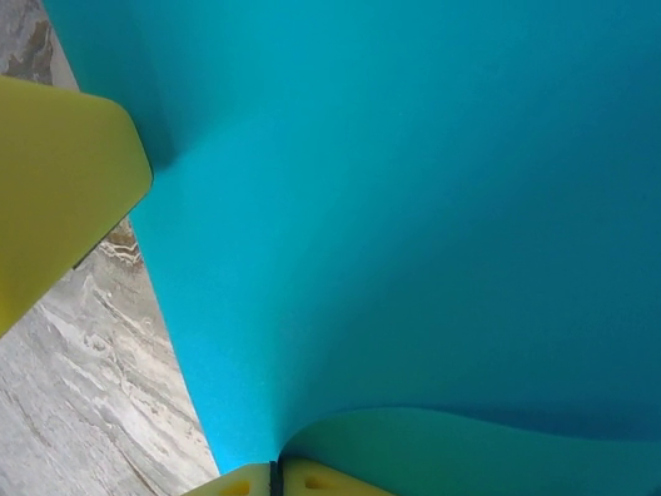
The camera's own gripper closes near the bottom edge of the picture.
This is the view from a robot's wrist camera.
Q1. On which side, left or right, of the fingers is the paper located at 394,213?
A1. right

